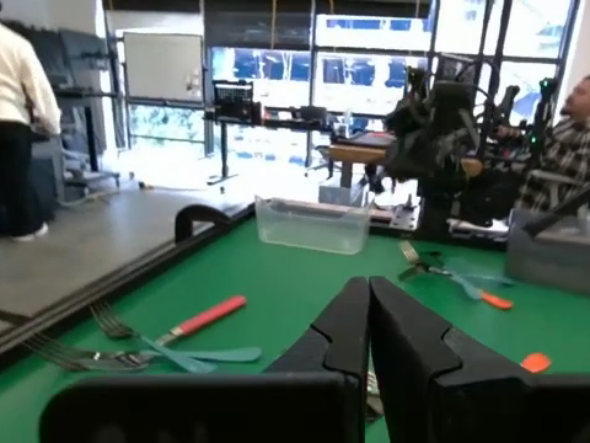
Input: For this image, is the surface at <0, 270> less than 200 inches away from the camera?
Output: Yes
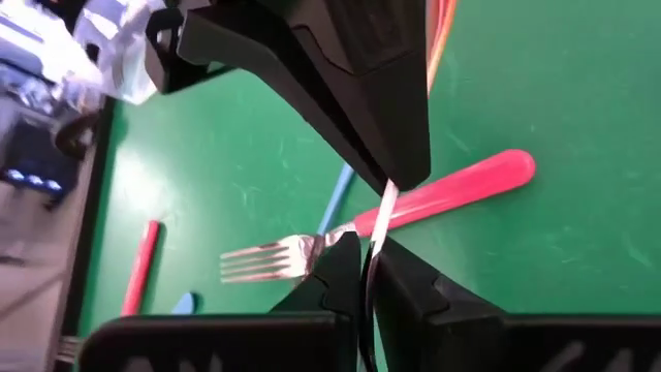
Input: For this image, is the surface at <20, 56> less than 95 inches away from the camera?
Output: No
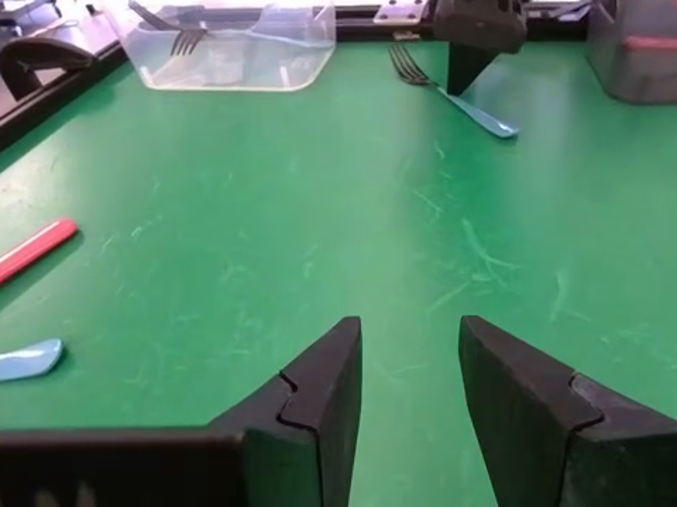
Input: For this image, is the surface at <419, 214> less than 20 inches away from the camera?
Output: Yes
